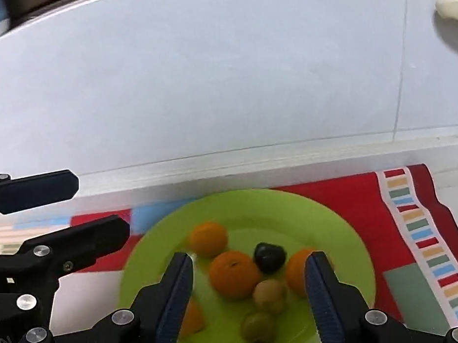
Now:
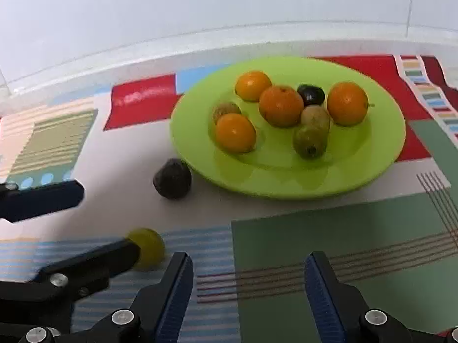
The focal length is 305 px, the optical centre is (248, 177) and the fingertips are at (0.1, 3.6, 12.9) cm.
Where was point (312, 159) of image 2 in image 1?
out of view
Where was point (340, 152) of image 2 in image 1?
[296, 333]
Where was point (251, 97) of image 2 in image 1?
[206, 254]
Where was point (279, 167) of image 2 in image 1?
out of view
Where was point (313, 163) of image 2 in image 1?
out of view
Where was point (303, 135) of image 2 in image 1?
[250, 328]
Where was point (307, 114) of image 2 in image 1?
[258, 294]
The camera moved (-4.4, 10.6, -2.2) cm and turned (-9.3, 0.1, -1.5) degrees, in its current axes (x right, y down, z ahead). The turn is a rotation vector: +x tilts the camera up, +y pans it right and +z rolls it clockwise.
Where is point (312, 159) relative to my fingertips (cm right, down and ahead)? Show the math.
Same point in image 1: out of view, so can't triangulate
Depth ≈ 24.2 cm
Right of the camera = (x - centre x) · depth / focal length = (312 - 248) · 24.2 / 305 = 5.1 cm
Down from the camera = (y - centre y) · depth / focal length = (159 - 177) · 24.2 / 305 = -1.4 cm
Offset = (right, down, depth) - fingertips = (5.1, -1.4, 24.2) - (0.1, 3.6, 12.9) = (5.0, -5.0, 11.3) cm
Between the fingers? no
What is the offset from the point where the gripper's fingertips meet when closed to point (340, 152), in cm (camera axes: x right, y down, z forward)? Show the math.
Same point in image 1: (296, 333)
Lens distortion: too large to triangulate
Depth ≈ 24.5 cm
Right of the camera ≈ 7.7 cm
Down from the camera ≈ -2.1 cm
Offset = (right, down, depth) - fingertips = (7.7, -2.1, 24.5) - (0.1, 3.6, 12.9) = (7.6, -5.7, 11.6) cm
Between the fingers? no
